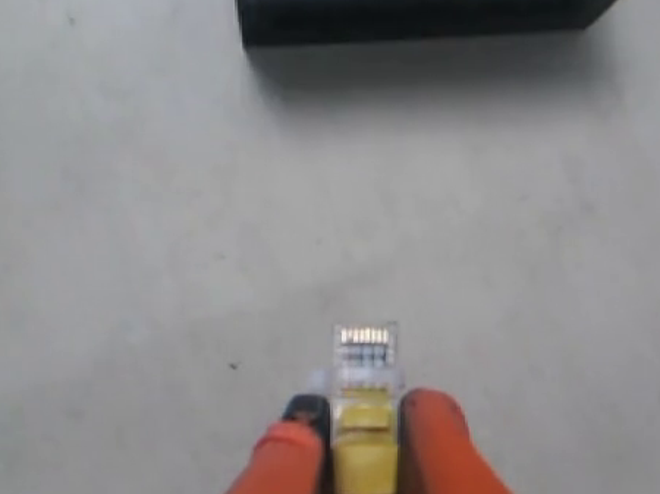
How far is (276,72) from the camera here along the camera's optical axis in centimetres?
16.8

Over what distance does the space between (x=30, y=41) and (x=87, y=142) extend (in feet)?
0.086

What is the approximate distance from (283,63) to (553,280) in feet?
0.264

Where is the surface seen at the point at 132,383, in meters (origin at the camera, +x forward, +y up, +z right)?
(0.157, -0.029, -0.042)

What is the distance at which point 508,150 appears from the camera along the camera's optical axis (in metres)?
0.169

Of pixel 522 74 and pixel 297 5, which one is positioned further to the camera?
pixel 522 74

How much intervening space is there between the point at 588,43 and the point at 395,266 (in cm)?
7.2

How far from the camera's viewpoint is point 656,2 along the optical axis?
17.6 cm

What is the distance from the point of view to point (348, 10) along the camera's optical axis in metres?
0.145

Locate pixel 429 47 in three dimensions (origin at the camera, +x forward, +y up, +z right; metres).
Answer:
(0.170, 0.047, 0.023)

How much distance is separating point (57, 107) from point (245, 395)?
7.5cm

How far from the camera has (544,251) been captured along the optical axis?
0.168 metres

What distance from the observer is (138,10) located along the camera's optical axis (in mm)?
168

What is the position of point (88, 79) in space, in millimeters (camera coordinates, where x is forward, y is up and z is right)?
(165, 37, -53)

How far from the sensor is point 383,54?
170 mm

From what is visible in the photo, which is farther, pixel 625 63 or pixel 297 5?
pixel 625 63

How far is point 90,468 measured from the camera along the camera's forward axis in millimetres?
155

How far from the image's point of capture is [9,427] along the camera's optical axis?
155mm

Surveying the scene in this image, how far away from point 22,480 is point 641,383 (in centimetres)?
13.7

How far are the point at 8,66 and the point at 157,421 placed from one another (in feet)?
0.277

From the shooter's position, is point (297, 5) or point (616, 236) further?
point (616, 236)
